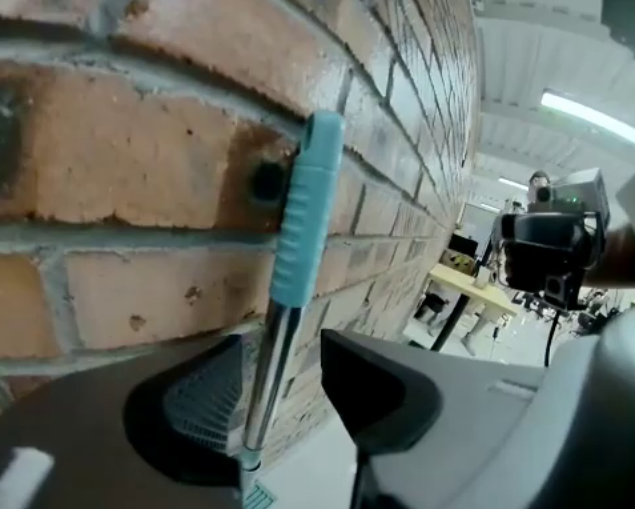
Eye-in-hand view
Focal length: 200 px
Calculate the distance from pixel <293, 396> to the metal shaft at pixel <269, 359>.
8.7 inches
Please estimate how far pixel <286, 219> lies from pixel <322, 305>.
4.9 inches
Between pixel <281, 276> and pixel <310, 181>, what's the distance?
1.9 inches
